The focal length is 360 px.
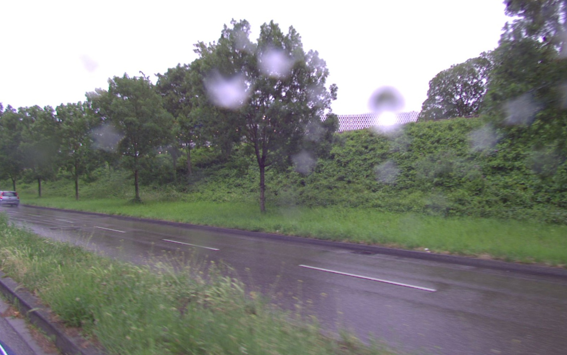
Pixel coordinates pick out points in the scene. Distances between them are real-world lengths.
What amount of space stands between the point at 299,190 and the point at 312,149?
26.8ft

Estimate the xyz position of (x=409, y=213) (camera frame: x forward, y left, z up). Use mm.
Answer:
(15420, -5473, -1490)

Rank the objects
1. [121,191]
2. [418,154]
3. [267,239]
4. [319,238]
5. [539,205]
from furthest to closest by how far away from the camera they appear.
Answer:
[121,191], [418,154], [539,205], [267,239], [319,238]

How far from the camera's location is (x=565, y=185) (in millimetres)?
14122

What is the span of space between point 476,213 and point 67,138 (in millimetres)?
38961

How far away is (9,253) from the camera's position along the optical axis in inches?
250

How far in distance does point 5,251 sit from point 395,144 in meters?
21.5

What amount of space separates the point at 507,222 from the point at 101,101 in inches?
1078

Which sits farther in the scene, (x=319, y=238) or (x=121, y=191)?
(x=121, y=191)

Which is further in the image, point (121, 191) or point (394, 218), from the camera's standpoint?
point (121, 191)

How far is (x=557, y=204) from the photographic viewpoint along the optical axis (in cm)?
1393

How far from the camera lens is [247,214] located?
19297 mm

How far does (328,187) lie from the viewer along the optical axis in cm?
2277

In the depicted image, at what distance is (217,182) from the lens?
33.3 meters

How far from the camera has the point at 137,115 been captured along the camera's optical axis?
27.9m

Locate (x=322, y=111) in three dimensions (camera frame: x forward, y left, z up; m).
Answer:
(17.30, -1.88, 3.07)

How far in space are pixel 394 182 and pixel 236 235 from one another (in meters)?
10.5

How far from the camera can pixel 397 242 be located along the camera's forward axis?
10217 millimetres

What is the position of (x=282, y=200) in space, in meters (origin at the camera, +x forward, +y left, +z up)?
(22.62, 0.03, -1.43)

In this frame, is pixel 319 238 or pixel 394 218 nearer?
pixel 319 238

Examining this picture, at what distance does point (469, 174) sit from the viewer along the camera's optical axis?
17908 mm

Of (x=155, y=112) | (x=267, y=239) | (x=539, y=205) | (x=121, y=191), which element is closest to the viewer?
(x=267, y=239)

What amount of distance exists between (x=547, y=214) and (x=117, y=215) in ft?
71.7
